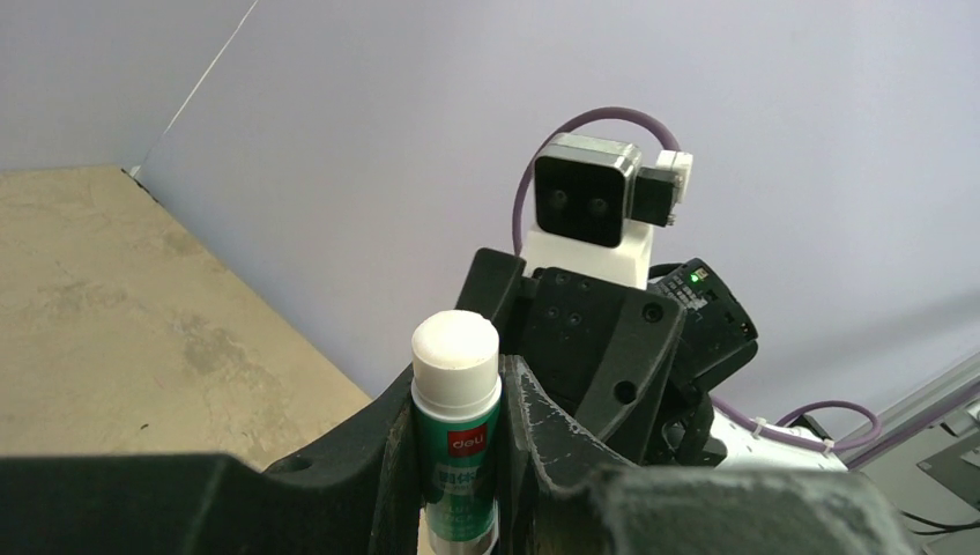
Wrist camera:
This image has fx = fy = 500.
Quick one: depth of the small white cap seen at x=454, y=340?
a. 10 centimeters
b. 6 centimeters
a. 10 centimeters

